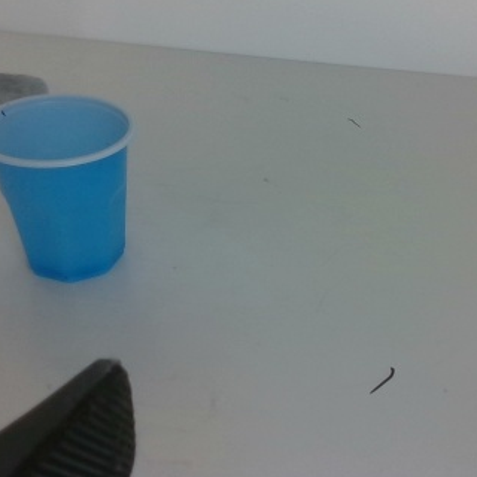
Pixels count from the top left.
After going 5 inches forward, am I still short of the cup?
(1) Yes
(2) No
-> 1
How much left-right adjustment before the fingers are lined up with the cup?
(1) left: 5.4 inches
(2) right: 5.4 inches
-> 1
